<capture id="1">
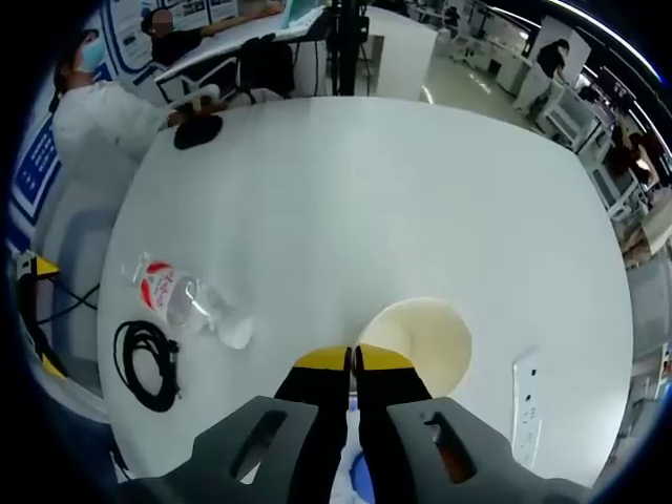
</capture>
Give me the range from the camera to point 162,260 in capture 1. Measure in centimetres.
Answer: 19.8
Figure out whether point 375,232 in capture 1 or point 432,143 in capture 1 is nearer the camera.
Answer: point 375,232 in capture 1
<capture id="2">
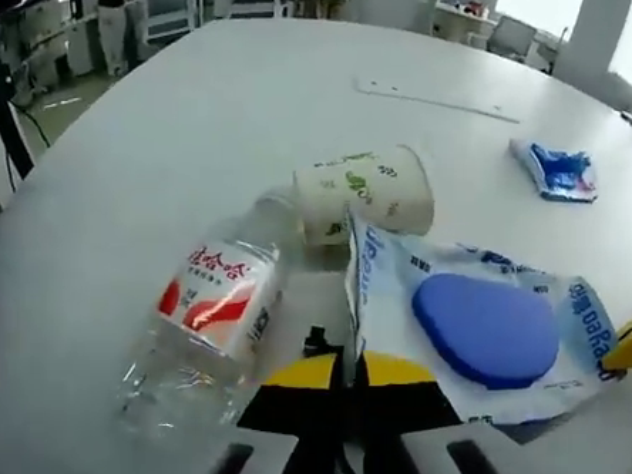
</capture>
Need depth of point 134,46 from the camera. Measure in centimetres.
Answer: 226.3
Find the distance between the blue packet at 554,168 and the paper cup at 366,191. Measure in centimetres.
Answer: 29.6
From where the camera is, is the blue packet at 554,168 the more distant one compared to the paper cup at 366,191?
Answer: Yes
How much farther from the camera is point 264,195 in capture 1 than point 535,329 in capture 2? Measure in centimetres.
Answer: 10.3
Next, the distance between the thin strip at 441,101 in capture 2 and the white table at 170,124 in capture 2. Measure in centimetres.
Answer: 38.9
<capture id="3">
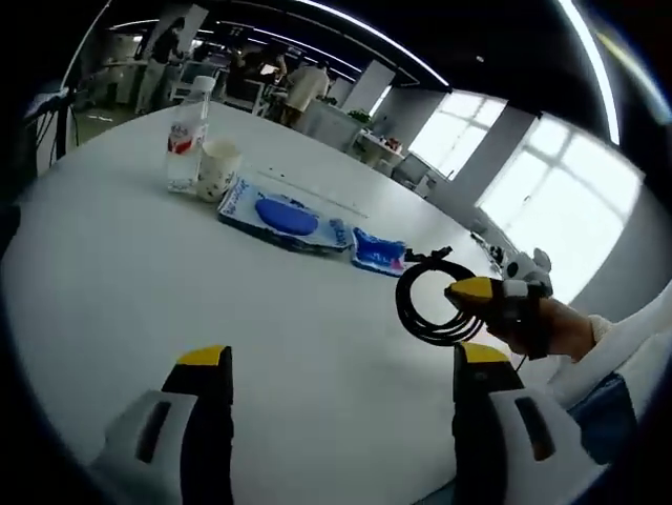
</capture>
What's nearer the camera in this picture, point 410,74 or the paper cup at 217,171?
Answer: paper cup at 217,171
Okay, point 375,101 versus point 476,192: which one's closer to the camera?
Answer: point 476,192
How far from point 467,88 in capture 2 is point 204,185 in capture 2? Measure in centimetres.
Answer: 49.2
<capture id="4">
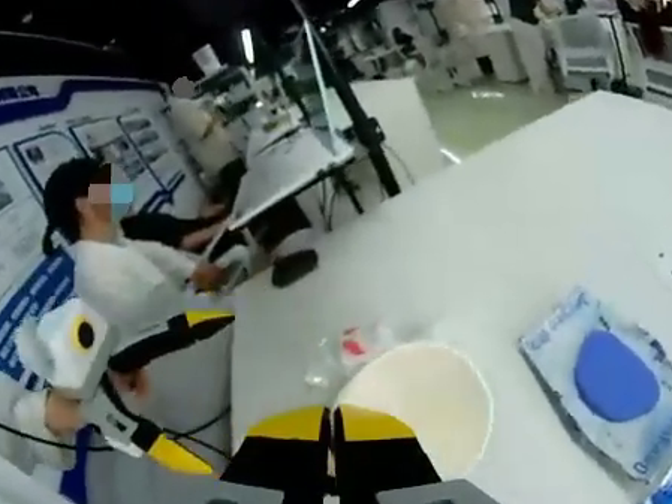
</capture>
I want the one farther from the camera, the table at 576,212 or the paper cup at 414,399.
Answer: table
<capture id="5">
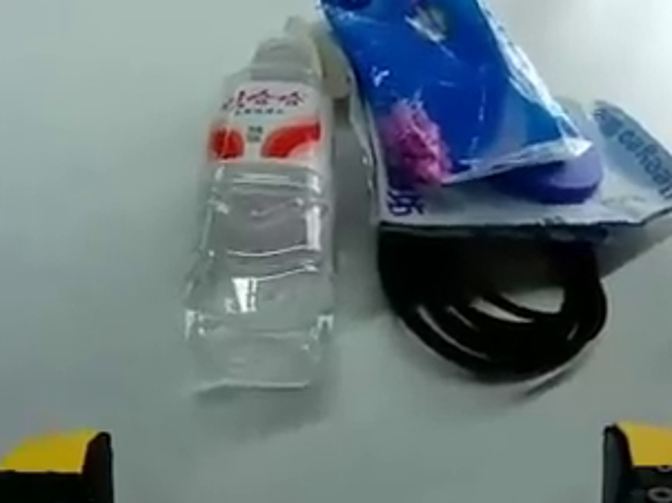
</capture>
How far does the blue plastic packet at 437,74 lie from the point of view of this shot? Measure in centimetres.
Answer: 18.6
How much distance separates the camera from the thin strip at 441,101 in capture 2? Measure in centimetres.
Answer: 40.1
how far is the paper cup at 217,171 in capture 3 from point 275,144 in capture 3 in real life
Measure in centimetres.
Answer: 43.8
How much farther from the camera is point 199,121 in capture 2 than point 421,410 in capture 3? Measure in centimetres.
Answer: 11.2
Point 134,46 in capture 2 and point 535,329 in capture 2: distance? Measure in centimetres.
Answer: 361.0
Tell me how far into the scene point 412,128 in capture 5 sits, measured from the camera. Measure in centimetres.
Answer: 17.4
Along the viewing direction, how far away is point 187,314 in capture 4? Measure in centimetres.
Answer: 28.3
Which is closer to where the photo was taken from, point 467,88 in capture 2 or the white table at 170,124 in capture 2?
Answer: white table at 170,124 in capture 2
